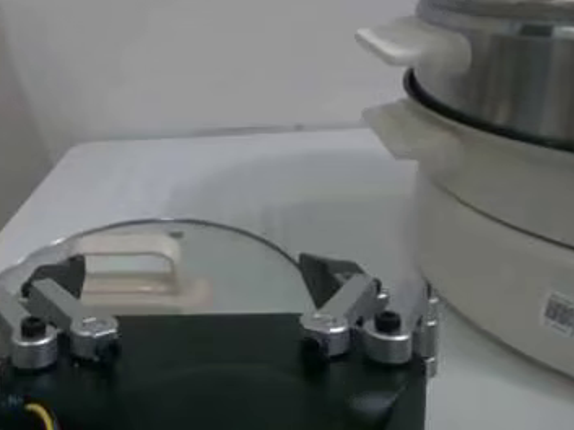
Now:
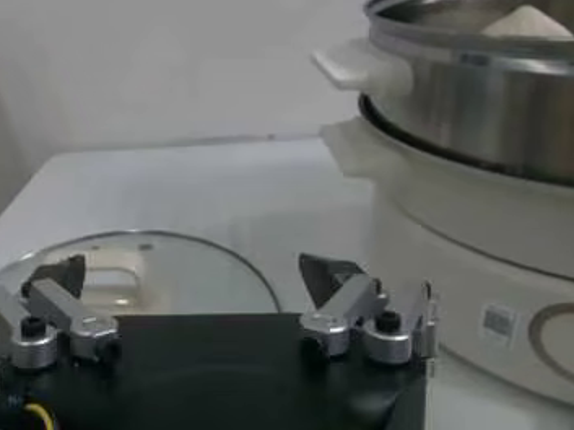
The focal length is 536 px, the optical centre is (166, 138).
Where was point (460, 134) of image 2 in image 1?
[520, 110]
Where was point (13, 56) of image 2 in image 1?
[36, 42]
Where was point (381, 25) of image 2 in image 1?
out of view
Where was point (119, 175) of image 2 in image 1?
[143, 163]
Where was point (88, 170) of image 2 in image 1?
[112, 158]
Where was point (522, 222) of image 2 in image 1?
out of view
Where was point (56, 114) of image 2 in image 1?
[78, 102]
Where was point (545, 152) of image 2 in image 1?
out of view
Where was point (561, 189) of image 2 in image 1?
out of view
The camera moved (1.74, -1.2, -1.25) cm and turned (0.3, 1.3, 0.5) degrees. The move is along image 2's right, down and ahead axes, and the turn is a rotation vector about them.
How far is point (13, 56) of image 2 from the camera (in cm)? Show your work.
Same point in image 1: (36, 42)
Lens distortion: small
Corrected for the turn = (36, 42) rotated by (-0.3, -1.3, -0.5) degrees = (22, 46)
Disparity in y = 46 − 56 = -10 px
Pixels from centre = 46 − 138 = -92 px
Depth = (focal length × move down − pixels from centre × move ahead) / disparity = (536 × (-1.2) − (-92) × (-1.25)) / (-10) = (-643.2 − 115) / (-10) = -758.2 / (-10) = 75.8 cm
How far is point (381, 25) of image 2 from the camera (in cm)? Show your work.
Same point in image 1: out of view, so can't triangulate
Depth ≈ 33.7 cm
